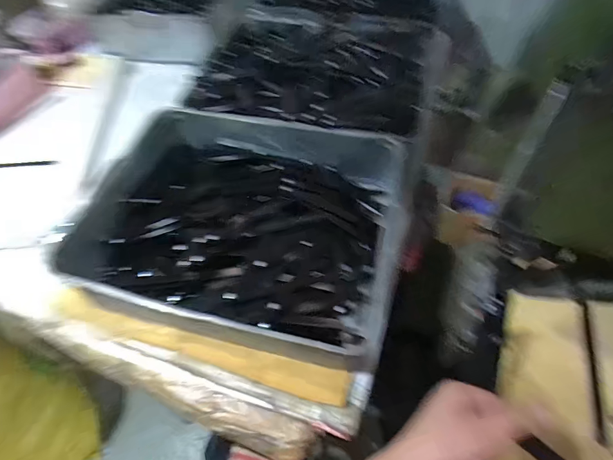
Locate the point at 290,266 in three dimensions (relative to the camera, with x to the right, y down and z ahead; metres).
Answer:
(-0.027, 0.061, 0.629)

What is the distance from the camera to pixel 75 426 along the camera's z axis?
46.41 inches

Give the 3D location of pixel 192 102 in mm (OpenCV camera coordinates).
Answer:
(-245, -273, 810)

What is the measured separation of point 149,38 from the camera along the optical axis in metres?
1.20

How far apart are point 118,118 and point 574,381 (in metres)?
1.13

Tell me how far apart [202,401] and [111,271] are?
27.7cm

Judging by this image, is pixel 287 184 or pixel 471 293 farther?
pixel 287 184

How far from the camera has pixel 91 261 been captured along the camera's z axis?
65.2 cm

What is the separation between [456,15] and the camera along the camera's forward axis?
1115mm

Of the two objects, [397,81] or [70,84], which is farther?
[70,84]

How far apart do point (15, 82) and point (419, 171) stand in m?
1.07

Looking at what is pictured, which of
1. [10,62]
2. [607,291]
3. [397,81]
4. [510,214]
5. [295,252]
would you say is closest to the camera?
[607,291]

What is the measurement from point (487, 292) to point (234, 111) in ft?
1.96

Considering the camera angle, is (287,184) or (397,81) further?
(397,81)

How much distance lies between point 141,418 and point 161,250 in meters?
0.96

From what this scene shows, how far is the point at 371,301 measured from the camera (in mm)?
640

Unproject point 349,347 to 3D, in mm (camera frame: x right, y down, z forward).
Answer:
(67, 182, 583)

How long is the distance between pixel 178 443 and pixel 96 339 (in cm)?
83.4

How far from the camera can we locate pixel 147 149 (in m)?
0.73

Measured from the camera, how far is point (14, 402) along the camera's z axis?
1023mm

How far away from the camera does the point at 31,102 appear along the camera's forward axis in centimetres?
103.8

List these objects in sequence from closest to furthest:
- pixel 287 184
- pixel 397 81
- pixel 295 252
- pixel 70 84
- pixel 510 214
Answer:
pixel 510 214
pixel 295 252
pixel 287 184
pixel 397 81
pixel 70 84

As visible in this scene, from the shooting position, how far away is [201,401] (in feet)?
1.99
